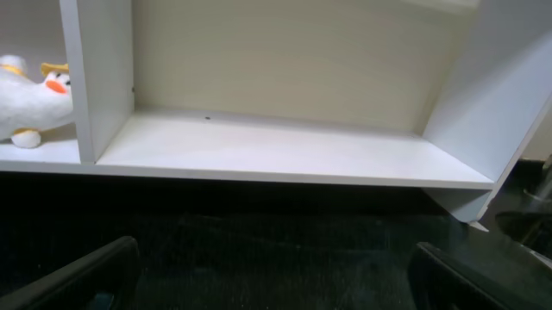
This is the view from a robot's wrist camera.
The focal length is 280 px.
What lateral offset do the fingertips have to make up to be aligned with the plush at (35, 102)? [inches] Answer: 9.8 to the left
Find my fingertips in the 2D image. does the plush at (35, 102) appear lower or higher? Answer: higher
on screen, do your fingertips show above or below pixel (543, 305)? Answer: above
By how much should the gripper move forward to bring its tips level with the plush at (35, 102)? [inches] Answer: 8.0
